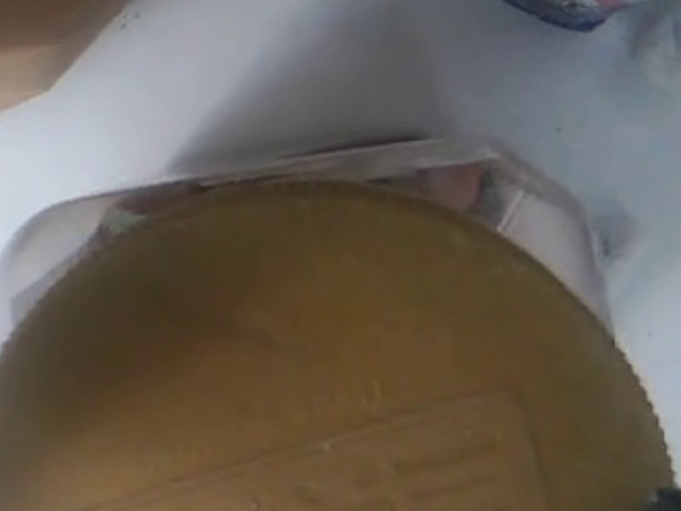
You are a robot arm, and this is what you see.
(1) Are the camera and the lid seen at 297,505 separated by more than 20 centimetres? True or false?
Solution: false
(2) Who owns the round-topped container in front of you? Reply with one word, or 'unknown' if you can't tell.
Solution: Unknown
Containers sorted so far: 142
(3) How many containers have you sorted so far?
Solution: I have sorted 142 containers so far.
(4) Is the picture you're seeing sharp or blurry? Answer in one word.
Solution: Blurry
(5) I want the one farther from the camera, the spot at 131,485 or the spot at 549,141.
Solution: spot at 549,141
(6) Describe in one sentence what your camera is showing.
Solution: A close-up view of a large round brownish-yellow lid with a ridged edge on top of a clear container, resting on a white surface.
